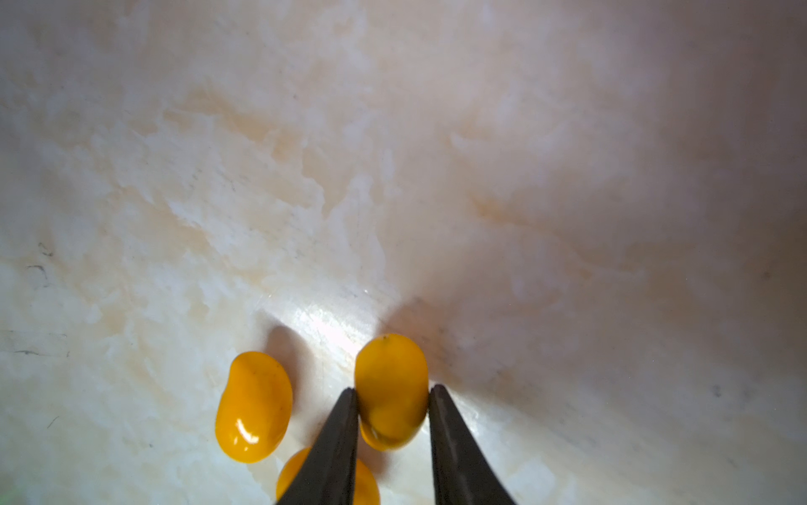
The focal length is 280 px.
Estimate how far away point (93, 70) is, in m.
0.119
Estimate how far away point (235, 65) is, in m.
0.105
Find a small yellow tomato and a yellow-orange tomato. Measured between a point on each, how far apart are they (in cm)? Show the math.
Small yellow tomato: pixel (365, 479), depth ≈ 10.2 cm
Yellow-orange tomato: pixel (253, 414), depth ≈ 9.9 cm
Gap across the image ≈ 4.6 cm
Depth gap = 10.2 - 9.9 = 0.3 cm
Total distance = √(gap across the image² + depth gap²) = √(4.6² + 0.3²) = 4.6 cm
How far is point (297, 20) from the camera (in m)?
0.098
